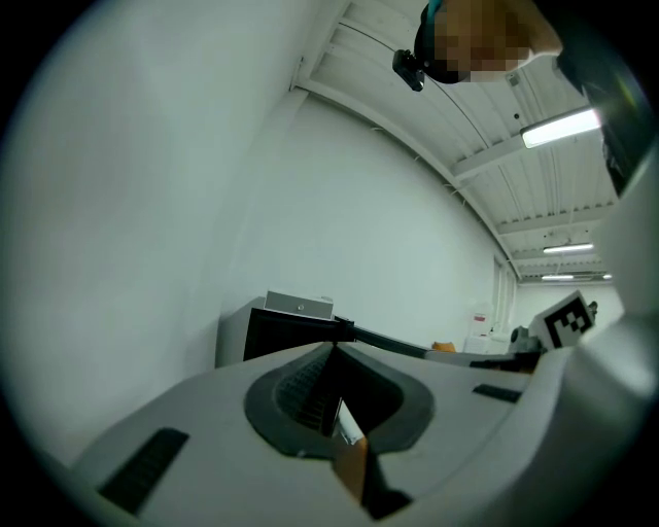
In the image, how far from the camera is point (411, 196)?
1.342 metres

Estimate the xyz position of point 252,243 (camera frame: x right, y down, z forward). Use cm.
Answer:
(-42.7, -10.7, 79.6)

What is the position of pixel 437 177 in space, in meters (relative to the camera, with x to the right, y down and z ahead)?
(1.349, -1.087, 1.600)

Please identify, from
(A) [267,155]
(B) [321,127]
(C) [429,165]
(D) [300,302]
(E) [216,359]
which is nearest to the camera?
(D) [300,302]

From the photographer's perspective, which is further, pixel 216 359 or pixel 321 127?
pixel 321 127

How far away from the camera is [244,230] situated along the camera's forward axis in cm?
77.8

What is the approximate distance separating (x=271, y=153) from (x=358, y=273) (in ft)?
3.253

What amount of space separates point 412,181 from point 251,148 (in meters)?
1.463

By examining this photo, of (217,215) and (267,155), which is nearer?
(217,215)

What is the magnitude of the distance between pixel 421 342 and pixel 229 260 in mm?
1670

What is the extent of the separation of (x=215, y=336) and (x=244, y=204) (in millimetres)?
716

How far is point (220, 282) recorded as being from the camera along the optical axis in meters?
0.682

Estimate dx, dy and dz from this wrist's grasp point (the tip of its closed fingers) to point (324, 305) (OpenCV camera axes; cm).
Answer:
(-2.9, 10.0, 44.0)

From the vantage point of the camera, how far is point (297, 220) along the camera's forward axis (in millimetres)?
907

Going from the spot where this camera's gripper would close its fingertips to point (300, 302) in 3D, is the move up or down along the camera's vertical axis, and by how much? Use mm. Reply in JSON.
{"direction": "down", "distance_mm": 82}

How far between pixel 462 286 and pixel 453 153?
165.6 centimetres

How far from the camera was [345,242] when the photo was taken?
3.354 feet

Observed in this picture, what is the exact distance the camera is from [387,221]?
118.7 centimetres

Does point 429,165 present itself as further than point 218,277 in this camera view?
Yes

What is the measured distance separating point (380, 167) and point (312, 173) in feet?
2.186

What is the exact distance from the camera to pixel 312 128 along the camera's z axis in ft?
3.295

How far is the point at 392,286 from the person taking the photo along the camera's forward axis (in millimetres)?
1154

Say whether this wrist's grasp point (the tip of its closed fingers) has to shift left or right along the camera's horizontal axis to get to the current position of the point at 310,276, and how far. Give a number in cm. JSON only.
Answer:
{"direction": "left", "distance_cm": 12.8}

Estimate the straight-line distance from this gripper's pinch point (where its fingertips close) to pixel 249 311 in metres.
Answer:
0.792

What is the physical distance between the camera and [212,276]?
2.186ft

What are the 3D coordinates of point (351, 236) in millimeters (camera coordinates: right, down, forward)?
(143, -183, 1046)

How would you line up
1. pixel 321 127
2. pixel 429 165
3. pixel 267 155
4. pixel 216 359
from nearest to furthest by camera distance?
1. pixel 216 359
2. pixel 267 155
3. pixel 321 127
4. pixel 429 165
